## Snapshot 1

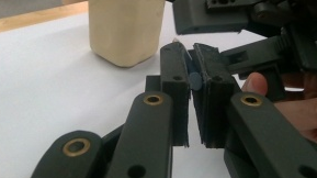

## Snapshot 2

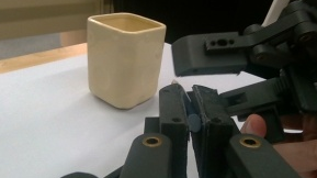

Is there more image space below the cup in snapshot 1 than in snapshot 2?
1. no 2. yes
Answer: 2. yes
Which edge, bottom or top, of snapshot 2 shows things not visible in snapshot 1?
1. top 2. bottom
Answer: 1. top
